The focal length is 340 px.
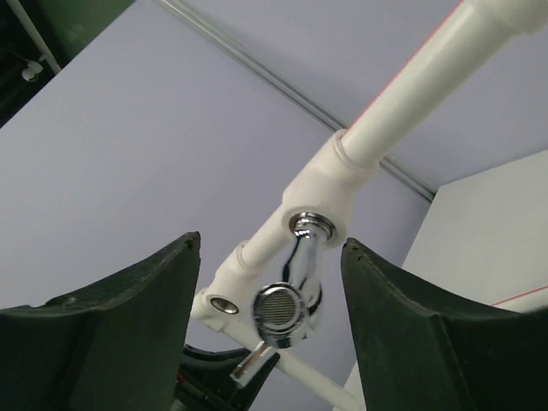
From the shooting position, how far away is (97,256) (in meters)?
0.726

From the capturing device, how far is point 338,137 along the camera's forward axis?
0.622ft

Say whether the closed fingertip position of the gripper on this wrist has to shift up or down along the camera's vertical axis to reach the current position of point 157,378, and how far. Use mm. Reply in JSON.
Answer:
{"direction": "down", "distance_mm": 33}

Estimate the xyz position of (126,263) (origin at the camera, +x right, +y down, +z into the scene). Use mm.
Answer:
(-329, 128, 737)

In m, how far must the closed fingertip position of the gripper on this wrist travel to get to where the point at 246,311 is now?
0.170

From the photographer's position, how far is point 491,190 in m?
0.679

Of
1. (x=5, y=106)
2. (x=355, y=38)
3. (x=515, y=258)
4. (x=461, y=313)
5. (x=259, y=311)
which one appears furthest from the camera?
(x=5, y=106)

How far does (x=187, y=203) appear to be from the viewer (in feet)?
2.585

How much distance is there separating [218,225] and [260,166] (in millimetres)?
181

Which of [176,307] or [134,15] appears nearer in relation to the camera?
[176,307]

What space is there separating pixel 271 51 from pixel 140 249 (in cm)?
55.9

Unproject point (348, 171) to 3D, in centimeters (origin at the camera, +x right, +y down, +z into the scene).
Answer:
(4.1, -1.9, 18.8)

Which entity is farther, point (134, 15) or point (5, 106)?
point (5, 106)

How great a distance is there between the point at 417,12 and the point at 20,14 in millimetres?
2490

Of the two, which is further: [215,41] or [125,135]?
[215,41]

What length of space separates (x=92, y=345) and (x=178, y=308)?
0.183 ft

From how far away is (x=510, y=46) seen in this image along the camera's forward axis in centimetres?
50.8

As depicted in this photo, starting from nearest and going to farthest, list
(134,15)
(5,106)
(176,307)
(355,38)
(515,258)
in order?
(176,307) → (515,258) → (355,38) → (134,15) → (5,106)

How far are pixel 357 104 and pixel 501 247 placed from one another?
43.3cm

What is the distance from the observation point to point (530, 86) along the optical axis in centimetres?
54.2

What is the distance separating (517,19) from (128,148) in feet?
2.594

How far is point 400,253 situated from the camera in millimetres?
887

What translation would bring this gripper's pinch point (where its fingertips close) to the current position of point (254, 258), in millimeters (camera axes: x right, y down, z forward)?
(-15, 27, 135)

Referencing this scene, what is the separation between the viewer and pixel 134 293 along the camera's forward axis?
0.275 feet

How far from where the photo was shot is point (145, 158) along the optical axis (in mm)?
784

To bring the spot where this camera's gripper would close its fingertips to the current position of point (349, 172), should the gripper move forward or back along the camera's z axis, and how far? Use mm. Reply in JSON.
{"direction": "forward", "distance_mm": 39}

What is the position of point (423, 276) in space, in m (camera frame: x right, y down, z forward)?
(0.317, 0.152, 0.714)
